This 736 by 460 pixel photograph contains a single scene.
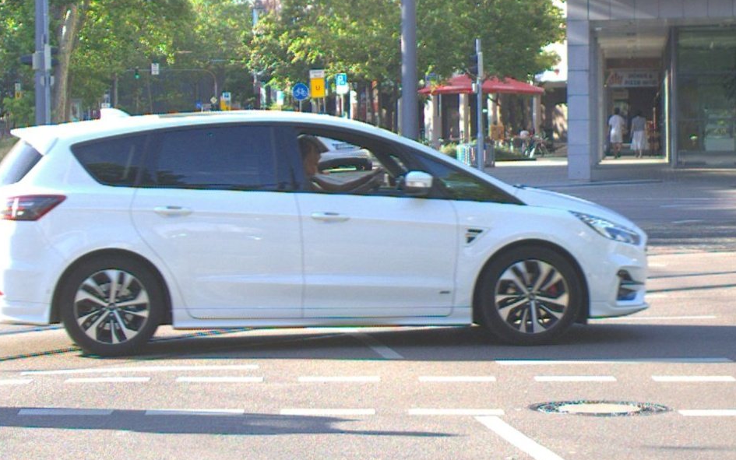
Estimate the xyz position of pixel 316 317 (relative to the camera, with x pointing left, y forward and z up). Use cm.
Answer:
(35, 1805, -59)

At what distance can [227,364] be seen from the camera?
17.3 meters

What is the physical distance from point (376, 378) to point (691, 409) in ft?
7.50

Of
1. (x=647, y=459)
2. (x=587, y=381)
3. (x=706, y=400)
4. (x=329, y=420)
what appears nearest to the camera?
(x=647, y=459)

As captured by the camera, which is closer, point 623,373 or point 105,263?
point 623,373

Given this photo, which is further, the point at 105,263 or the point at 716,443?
the point at 105,263

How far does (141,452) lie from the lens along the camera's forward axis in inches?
496

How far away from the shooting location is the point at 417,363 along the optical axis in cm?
1713

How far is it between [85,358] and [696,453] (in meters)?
6.24

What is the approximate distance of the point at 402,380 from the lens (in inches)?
633

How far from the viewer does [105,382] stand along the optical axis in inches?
632

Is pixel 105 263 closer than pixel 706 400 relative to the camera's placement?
No

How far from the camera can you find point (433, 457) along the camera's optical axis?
12.5 meters

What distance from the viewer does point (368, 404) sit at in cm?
1501

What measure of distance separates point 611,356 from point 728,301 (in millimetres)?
5433

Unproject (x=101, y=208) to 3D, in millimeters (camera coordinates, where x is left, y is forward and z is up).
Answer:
(1789, 17900, 140)

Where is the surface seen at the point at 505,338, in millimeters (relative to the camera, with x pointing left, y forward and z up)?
(-938, 18233, -736)

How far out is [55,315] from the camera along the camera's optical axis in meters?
17.8

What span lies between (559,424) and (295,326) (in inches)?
174

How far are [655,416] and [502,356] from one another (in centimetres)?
339

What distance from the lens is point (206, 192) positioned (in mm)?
18035

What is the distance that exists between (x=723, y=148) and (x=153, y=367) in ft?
174

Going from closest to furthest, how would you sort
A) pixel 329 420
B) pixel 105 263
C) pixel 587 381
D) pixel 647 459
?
pixel 647 459, pixel 329 420, pixel 587 381, pixel 105 263
